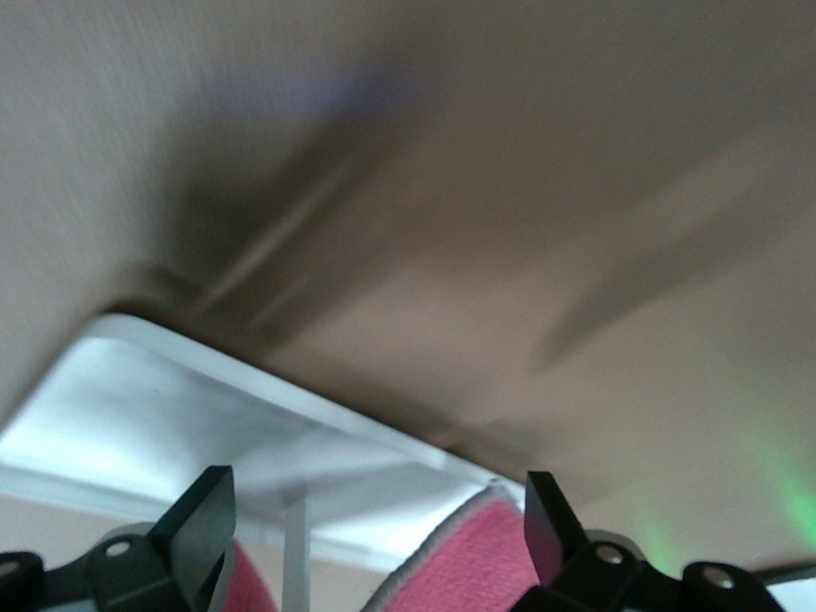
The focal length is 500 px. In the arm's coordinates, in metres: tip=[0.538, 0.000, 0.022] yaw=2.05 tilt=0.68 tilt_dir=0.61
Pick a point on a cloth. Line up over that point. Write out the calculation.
Cloth: at (472, 562)
Where the gripper would land: (375, 424)
Offset right in the picture ≈ 0.030 m
Offset up in the picture ≈ -0.021 m
Picture right, in the arm's axes = (cos(yaw), sin(yaw)) = (cos(2.05), sin(2.05)) = (-0.461, 0.887)
Picture up, in the arm's axes = (-sin(yaw), cos(yaw)) = (-0.887, -0.461)
Move = offset right · picture right + offset up · picture up = 0.030 · (-0.461, 0.887) + (-0.021) · (-0.887, -0.461) = (0.005, 0.036) m
Target = tip + move = (0.538, 0.000) + (0.005, 0.036) = (0.543, 0.036) m
Distance to move = √(0.005² + 0.036²) = 0.036 m
Lined up before moving (within 0.02 m)? 0.036 ≥ 0.02, so no
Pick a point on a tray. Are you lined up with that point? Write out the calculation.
Tray: at (191, 395)
Where the gripper would land: (375, 424)
Offset right in the picture ≈ -0.058 m
Offset up in the picture ≈ 0.030 m
Picture right, in the arm's axes = (cos(yaw), sin(yaw)) = (cos(2.05), sin(2.05)) = (-0.461, 0.887)
Picture up, in the arm's axes = (-sin(yaw), cos(yaw)) = (-0.887, -0.461)
Move = offset right · picture right + offset up · picture up = -0.058 · (-0.461, 0.887) + 0.030 · (-0.887, -0.461) = (0.000, -0.065) m
Target = tip + move = (0.538, 0.000) + (0.000, -0.065) = (0.538, -0.065) m
Distance to move = √(0.000² + (-0.065)²) = 0.065 m
Lined up (within 0.02 m)? 0.065 ≥ 0.02, so no
